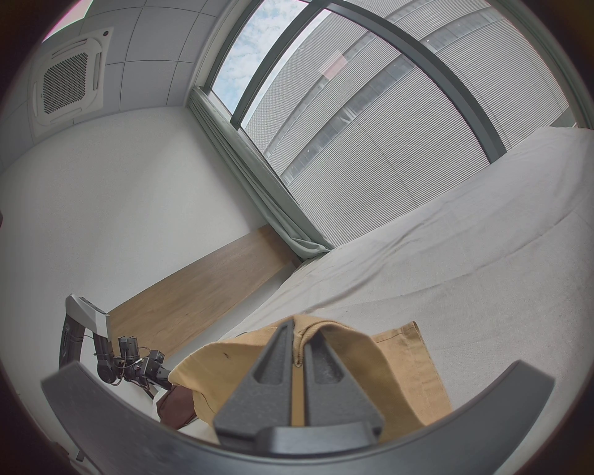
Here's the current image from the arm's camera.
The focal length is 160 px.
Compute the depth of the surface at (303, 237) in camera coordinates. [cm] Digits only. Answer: 127.3
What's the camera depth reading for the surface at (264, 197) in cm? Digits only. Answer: 128.9
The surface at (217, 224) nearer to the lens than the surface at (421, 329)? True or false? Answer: False.
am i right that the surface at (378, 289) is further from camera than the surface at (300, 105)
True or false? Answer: False.
